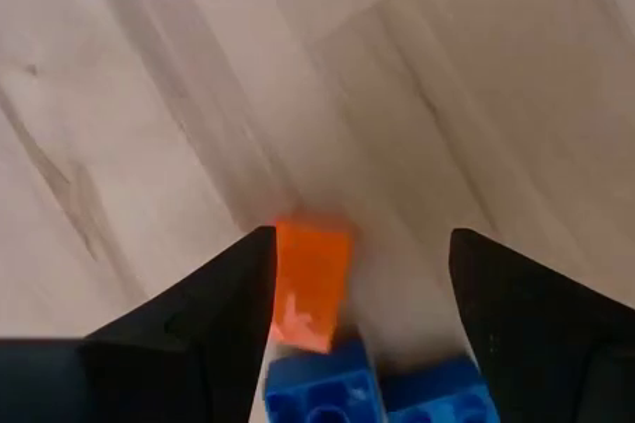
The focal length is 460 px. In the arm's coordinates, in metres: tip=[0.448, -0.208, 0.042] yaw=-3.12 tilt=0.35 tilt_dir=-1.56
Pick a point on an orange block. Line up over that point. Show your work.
Orange block: at (313, 243)
Spot straight below the gripper: (354, 230)
Error right in the image ≈ -0.013 m
Error up in the image ≈ -0.001 m
Image right, in the arm's axes = (cos(yaw), sin(yaw)) = (cos(-3.12), sin(-3.12)) = (-1.000, -0.022)
Image up, in the arm's axes = (-sin(yaw), cos(yaw)) = (0.022, -1.000)
Move = error right × image right + error up × image up = -0.013 × (-1.000, -0.022) + (-0.001) × (0.022, -1.000) = (0.013, 0.001) m
Target = tip + move = (0.448, -0.208) + (0.013, 0.001) = (0.461, -0.207) m
Length of the move = √(0.013² + 0.001²) = 0.013 m
Lined up before moving (within 0.02 m)? 0.013 < 0.02, so yes
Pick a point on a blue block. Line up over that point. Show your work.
Blue block: at (318, 385)
Spot straight below the gripper: (354, 230)
Error right in the image ≈ -0.011 m
Error up in the image ≈ -0.044 m
Image right, in the arm's axes = (cos(yaw), sin(yaw)) = (cos(-3.12), sin(-3.12)) = (-1.000, -0.022)
Image up, in the arm's axes = (-sin(yaw), cos(yaw)) = (0.022, -1.000)
Move = error right × image right + error up × image up = -0.011 × (-1.000, -0.022) + (-0.044) × (0.022, -1.000) = (0.010, 0.044) m
Target = tip + move = (0.448, -0.208) + (0.010, 0.044) = (0.458, -0.164) m
Length of the move = √(0.010² + 0.044²) = 0.045 m
Lined up before moving (within 0.02 m)? 0.045 ≥ 0.02, so no
